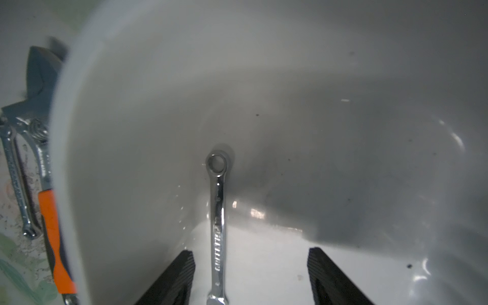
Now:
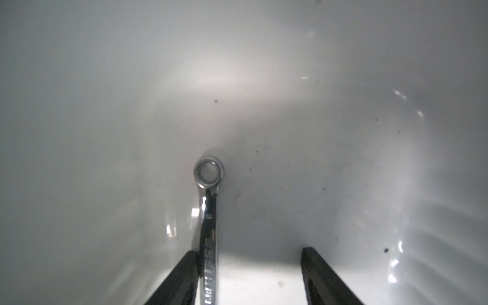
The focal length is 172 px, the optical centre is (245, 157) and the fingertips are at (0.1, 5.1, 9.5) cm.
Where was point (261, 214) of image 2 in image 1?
[287, 213]
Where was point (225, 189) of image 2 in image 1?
[258, 188]
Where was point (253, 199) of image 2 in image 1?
[281, 200]
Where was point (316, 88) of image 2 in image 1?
[352, 108]
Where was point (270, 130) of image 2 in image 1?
[302, 142]
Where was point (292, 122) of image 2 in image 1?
[324, 136]
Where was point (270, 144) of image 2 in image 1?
[301, 154]
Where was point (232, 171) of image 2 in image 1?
[266, 174]
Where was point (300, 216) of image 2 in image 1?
[323, 220]
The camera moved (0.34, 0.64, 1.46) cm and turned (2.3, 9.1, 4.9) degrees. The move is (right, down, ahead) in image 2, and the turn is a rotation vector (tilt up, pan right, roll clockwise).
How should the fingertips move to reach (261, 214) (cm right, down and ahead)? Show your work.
Match in image 1: (287, 213)
Lens distortion: small
Corrected for the turn = (287, 213) rotated by (-2.3, -9.1, -4.9) degrees = (264, 216)
Parallax in x = 264 - 261 = 3 px, too small to triangulate
Depth by eye ~ 9.2 cm
Right of the camera ~ 0.8 cm
Down from the camera ~ 2.9 cm
From the fingertips = (right, down, depth) - fingertips = (0.8, 2.9, 9.2) - (0.1, 5.1, 9.5) = (0.7, -2.2, -0.3) cm
Between the fingers? no
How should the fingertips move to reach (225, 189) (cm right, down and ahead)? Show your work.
Match in image 1: (258, 188)
Lens distortion: small
Corrected for the turn = (258, 188) rotated by (-2.3, -9.1, -4.9) degrees = (234, 195)
Parallax in x = 234 - 225 = 9 px, too small to triangulate
Depth by eye ~ 8.9 cm
Right of the camera ~ -1.0 cm
Down from the camera ~ 1.5 cm
From the fingertips = (right, down, depth) - fingertips = (-1.0, 1.5, 8.9) - (0.1, 5.1, 9.5) = (-1.1, -3.6, -0.6) cm
Between the fingers? no
